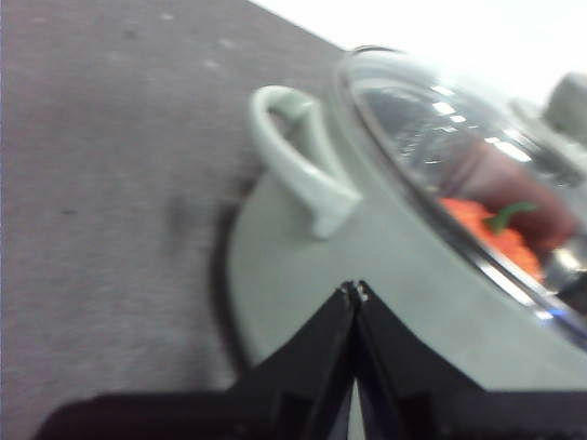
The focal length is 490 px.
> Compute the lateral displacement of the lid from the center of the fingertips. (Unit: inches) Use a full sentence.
The left/right gap between the gripper fingers and the lid measures 4.3 inches right.
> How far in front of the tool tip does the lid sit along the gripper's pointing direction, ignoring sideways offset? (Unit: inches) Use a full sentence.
To be level with the lid, the gripper must still advance 8.4 inches.
